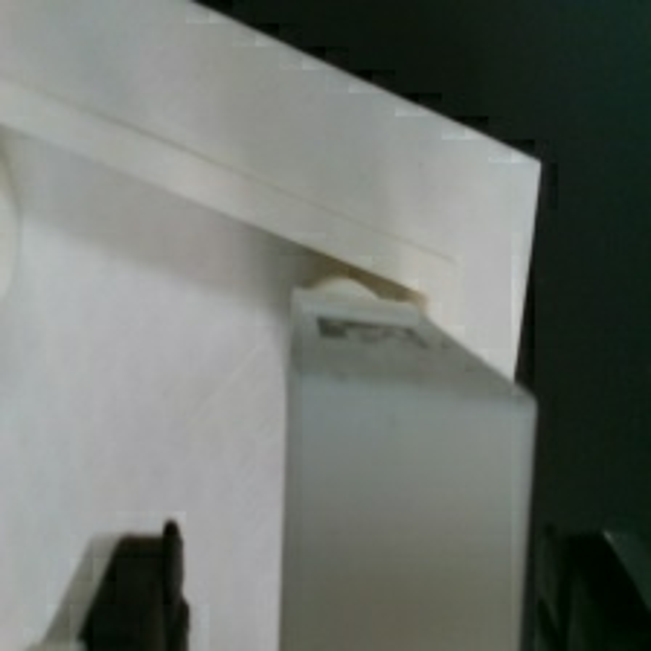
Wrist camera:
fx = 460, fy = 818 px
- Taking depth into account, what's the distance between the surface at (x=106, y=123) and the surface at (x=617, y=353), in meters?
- 0.16 meters
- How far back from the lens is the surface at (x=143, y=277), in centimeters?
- 14 centimeters
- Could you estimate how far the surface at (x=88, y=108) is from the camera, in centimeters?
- 11 centimeters
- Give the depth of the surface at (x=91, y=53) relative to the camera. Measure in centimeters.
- 11 centimeters
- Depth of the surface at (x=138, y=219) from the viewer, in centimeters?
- 14 centimeters
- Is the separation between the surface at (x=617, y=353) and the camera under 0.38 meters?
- yes
